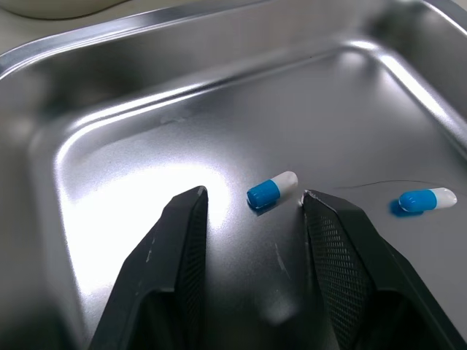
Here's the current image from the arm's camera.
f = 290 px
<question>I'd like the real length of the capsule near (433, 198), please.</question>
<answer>~0.021 m</answer>
